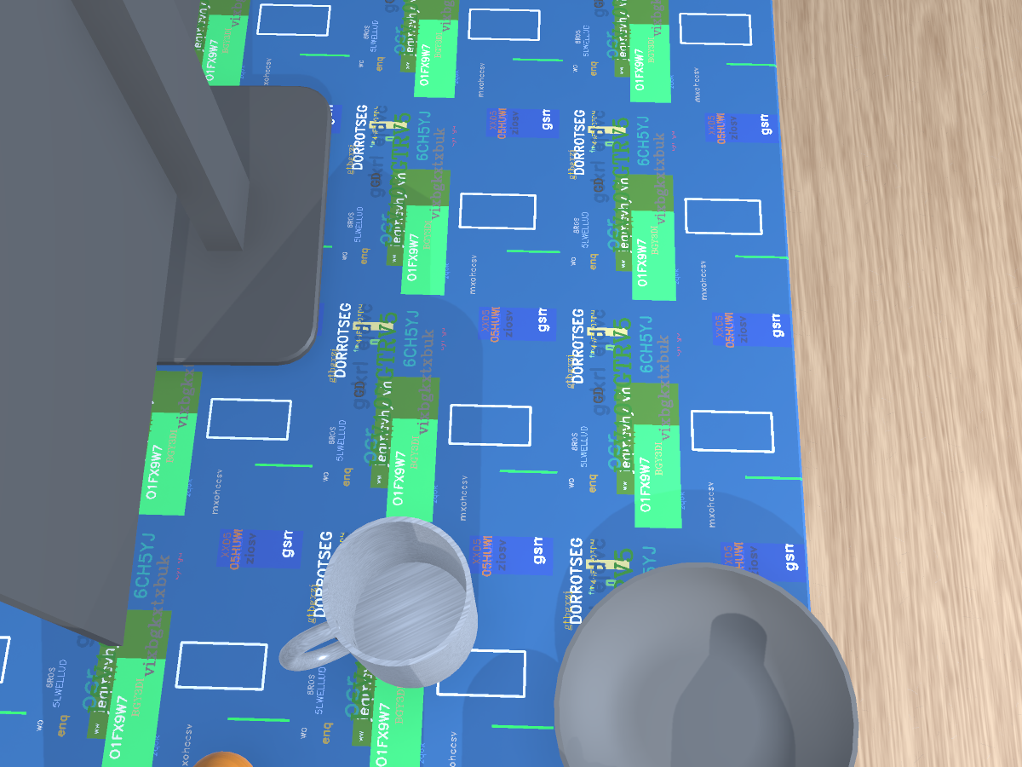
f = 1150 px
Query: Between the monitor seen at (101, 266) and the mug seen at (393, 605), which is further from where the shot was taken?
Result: the mug
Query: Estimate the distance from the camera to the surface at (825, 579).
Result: 57.0 inches
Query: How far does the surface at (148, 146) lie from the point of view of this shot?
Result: 26.8 inches
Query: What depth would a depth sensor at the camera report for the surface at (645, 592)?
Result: 27.8 inches
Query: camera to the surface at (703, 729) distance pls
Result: 27.5 inches
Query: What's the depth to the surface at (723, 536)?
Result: 29.3 inches
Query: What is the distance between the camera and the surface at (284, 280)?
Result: 31.4 inches
